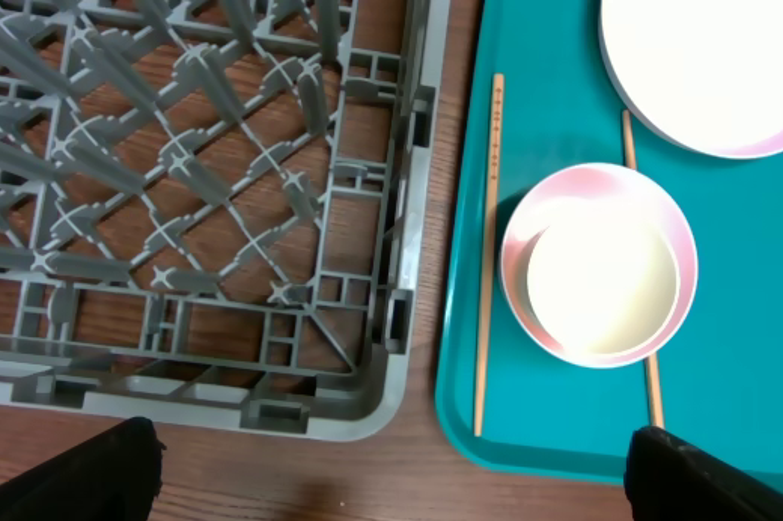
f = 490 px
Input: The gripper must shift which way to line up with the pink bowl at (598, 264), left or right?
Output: Right.
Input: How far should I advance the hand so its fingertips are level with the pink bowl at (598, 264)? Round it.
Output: 0.19 m.
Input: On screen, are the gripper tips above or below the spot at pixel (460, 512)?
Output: Above.
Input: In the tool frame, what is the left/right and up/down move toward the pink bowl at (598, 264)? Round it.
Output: 0.12 m to the right; 0.05 m down.
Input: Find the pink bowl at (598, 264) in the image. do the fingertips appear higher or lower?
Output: Lower.
